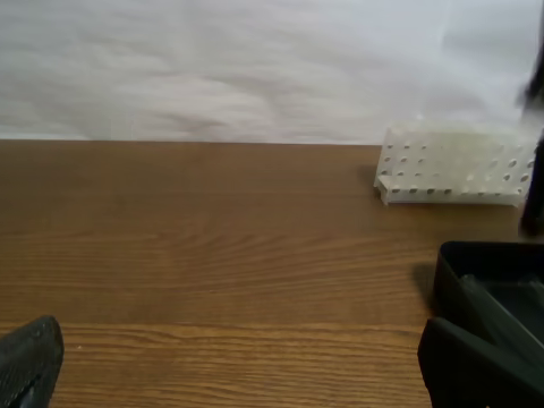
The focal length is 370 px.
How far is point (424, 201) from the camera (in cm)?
46.8
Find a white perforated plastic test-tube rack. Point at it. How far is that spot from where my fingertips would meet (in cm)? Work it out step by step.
Where the fingertips would meet: at (239, 340), depth ≈ 9.6 cm
White perforated plastic test-tube rack: at (461, 164), depth ≈ 44.2 cm
Forward = object depth − fingertip depth = 44.2 − 9.6 = 34.6 cm
Right of the fingertips ≈ 27.1 cm
Down from the fingertips ≈ -8.4 cm
Straight-line distance = √(forward² + right² + down²) = √(34.6² + 27.1² + (-8.4)²) = 44.7 cm
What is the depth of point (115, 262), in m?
0.370
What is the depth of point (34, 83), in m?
0.584
